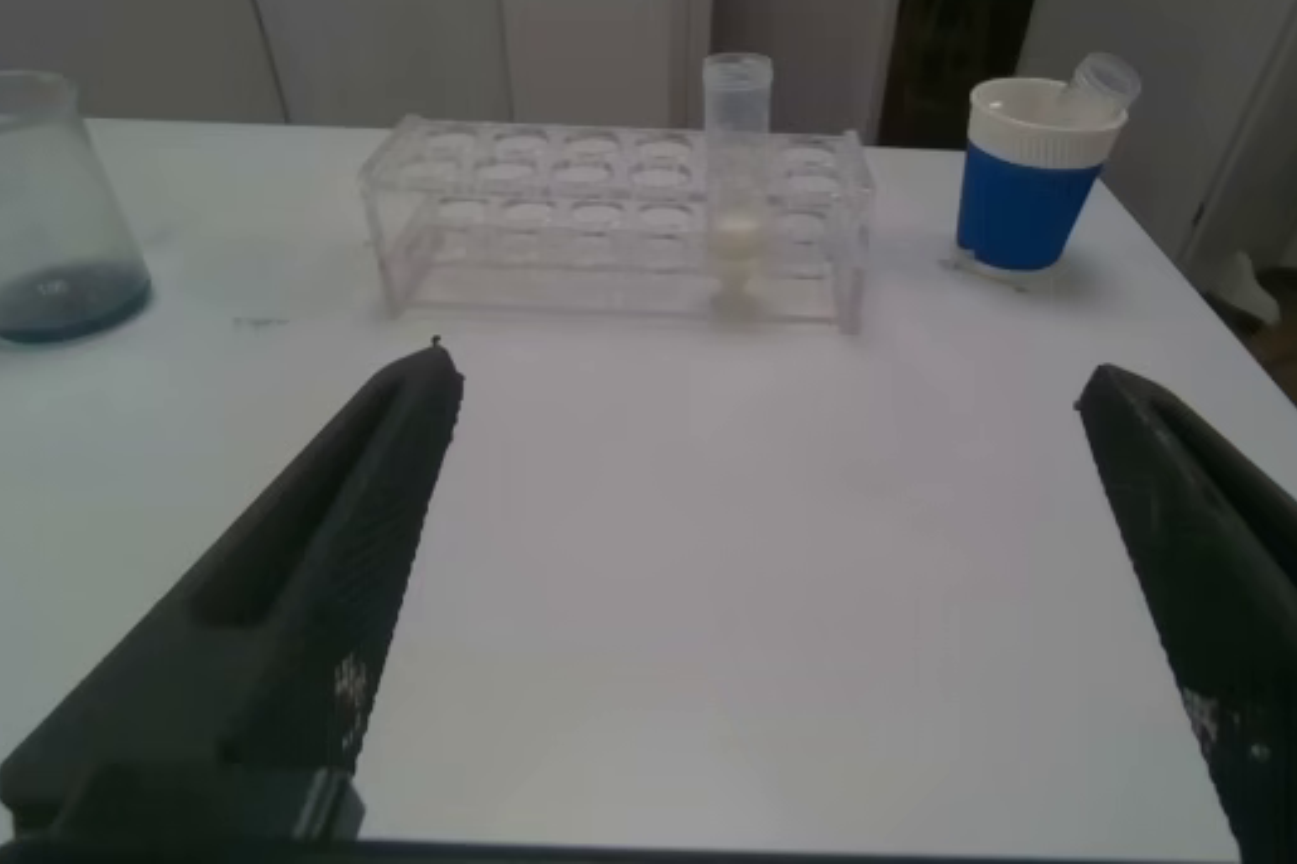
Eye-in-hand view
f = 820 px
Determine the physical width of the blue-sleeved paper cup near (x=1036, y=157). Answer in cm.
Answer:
6.6 centimeters
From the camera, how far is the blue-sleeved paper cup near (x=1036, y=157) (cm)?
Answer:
40.4 centimeters
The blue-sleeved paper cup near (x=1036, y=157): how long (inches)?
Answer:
4.2 inches
